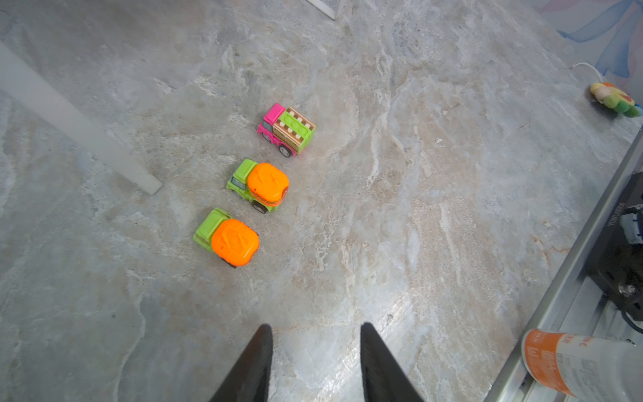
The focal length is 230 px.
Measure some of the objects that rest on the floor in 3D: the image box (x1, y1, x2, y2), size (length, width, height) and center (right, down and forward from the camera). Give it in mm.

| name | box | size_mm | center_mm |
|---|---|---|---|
| pink and green toy truck | [257, 103, 316, 157] | [45, 26, 34] | [-32, -55, 207] |

